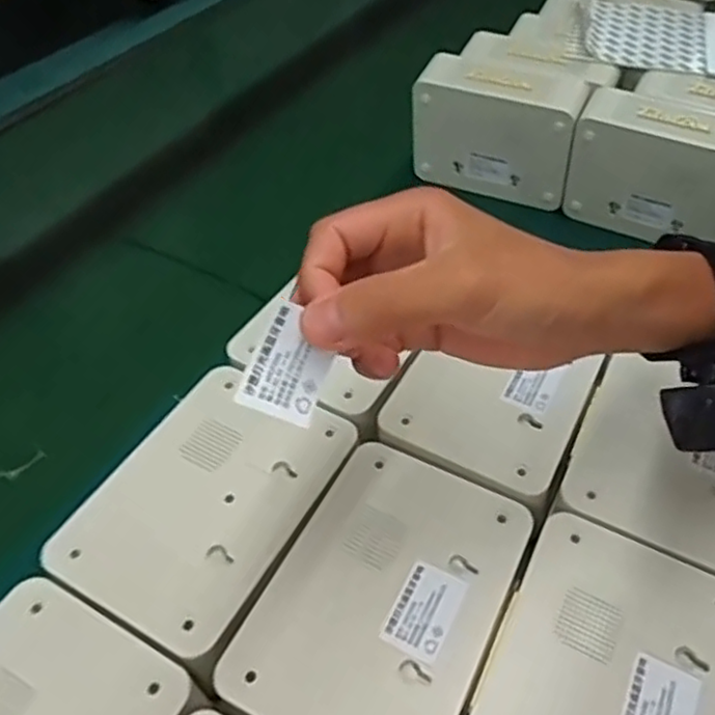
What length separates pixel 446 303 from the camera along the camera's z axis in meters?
0.26

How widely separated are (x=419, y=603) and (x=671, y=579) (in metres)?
0.12

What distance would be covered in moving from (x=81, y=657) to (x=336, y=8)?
109.8 cm

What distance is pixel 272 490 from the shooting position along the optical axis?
38.5 cm

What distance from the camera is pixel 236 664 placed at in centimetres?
33.2

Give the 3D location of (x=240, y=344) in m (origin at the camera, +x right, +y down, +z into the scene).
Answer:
(-0.070, -0.010, 0.442)

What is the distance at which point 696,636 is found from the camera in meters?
0.32

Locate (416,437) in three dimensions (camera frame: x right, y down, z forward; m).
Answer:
(0.034, 0.043, 0.398)

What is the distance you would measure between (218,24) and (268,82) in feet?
0.41

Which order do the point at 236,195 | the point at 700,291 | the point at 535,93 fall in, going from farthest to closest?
the point at 236,195 → the point at 535,93 → the point at 700,291

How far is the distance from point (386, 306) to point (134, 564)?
19.8cm

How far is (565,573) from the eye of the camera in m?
0.34

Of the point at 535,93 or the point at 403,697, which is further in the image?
the point at 535,93

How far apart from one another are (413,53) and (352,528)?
1.06 m

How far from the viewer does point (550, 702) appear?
1.018 feet

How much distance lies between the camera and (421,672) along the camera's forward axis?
0.32m

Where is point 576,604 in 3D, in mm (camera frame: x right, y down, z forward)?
(103, 114, 334)

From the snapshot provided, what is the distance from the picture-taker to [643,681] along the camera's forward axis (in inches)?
12.26

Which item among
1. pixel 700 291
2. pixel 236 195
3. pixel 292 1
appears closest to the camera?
pixel 700 291

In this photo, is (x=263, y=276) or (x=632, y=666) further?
(x=263, y=276)

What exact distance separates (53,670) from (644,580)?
26.9 cm

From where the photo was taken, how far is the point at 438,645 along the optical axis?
328 mm
